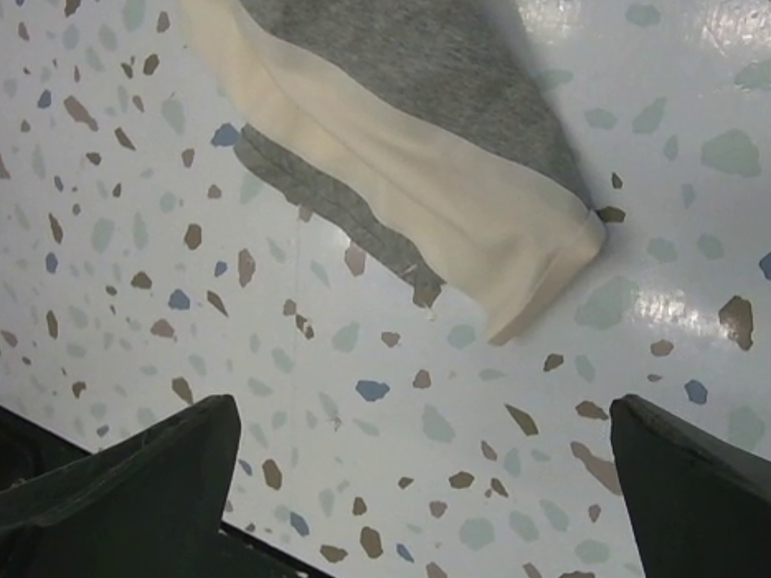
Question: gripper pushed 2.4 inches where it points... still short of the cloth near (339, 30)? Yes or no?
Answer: Yes.

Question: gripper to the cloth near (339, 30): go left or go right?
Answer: Left.

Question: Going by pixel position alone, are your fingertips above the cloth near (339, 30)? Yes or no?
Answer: No.

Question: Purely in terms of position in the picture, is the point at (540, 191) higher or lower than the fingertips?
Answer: Higher.

